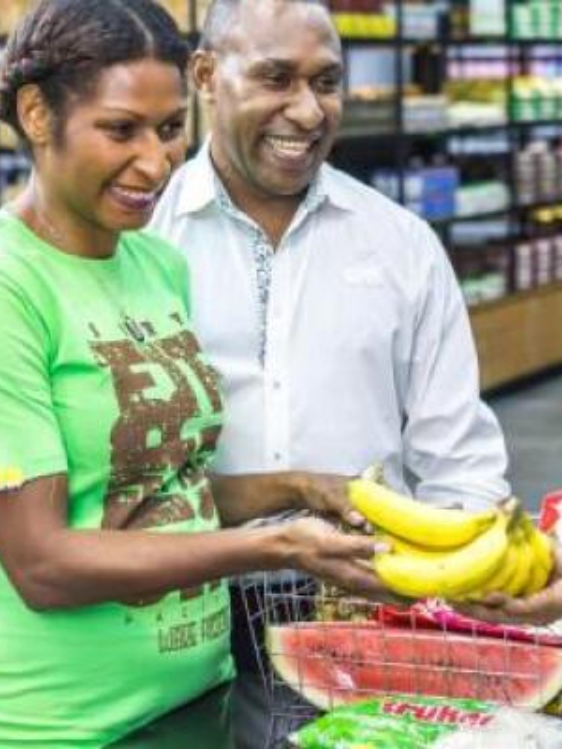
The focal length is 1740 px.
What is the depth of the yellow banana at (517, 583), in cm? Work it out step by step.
Endpoints: (512, 537), (521, 596)
Physical span ≈ 6.3 cm
Span in the image = sqrt((521 - 512)^2 + (596 - 537)^2) = 60 px
Depth = focal length * physical span / span in the image = 1740 * 6.3 / 60 = 182.7 cm
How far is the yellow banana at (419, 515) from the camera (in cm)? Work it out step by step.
Endpoints: (348, 486), (492, 522)
Physical span ≈ 16.0 cm
Span in the image = sqrt((492 - 348)^2 + (522 - 486)^2) = 148 px
Depth = focal length * physical span / span in the image = 1740 * 16.0 / 148 = 188.1 cm
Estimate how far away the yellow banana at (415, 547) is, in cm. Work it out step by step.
Endpoints: (375, 532), (452, 549)
Physical span ≈ 8.5 cm
Span in the image = sqrt((452 - 375)^2 + (549 - 532)^2) = 79 px
Depth = focal length * physical span / span in the image = 1740 * 8.5 / 79 = 187.2 cm
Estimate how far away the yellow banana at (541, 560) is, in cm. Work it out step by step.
Endpoints: (536, 525), (532, 594)
Physical span ≈ 7.3 cm
Span in the image = sqrt((536 - 532)^2 + (594 - 525)^2) = 69 px
Depth = focal length * physical span / span in the image = 1740 * 7.3 / 69 = 184.1 cm
